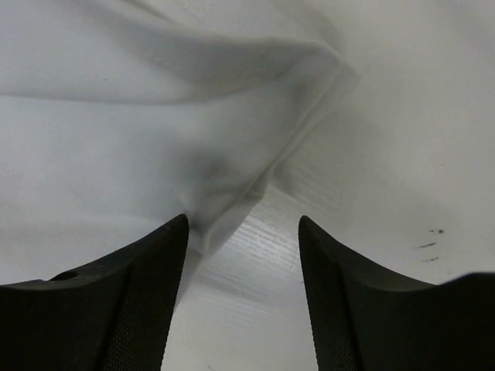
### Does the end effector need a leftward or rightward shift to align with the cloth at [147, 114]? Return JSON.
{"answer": "left"}

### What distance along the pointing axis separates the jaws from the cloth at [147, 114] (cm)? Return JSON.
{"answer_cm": 2.6}

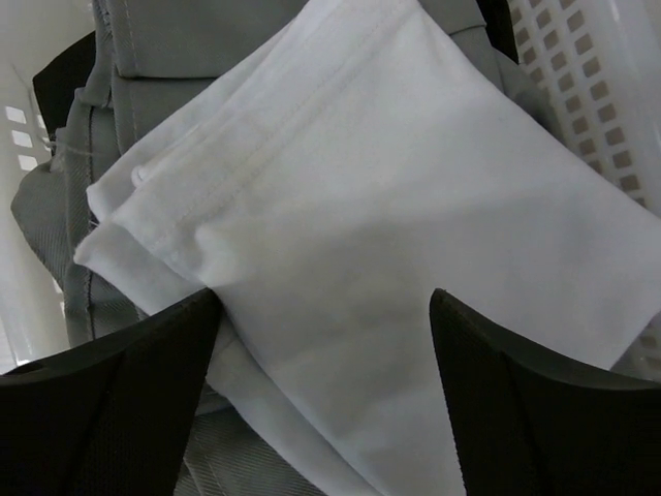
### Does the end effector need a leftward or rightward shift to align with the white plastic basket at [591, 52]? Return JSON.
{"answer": "right"}

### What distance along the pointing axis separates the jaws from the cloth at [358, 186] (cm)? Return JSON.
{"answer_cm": 3.2}

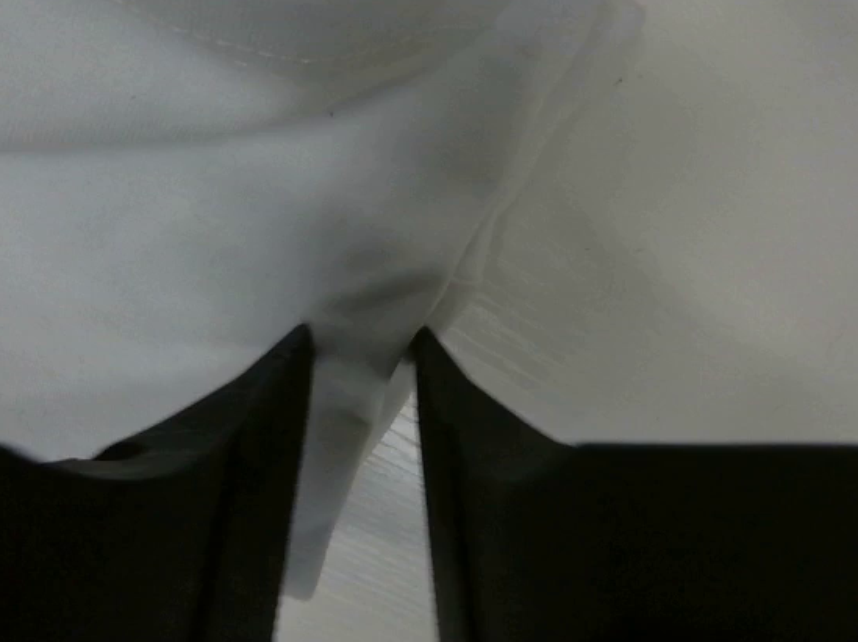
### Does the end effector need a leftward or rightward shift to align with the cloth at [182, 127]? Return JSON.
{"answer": "left"}

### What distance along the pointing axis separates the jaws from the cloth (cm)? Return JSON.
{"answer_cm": 2.7}

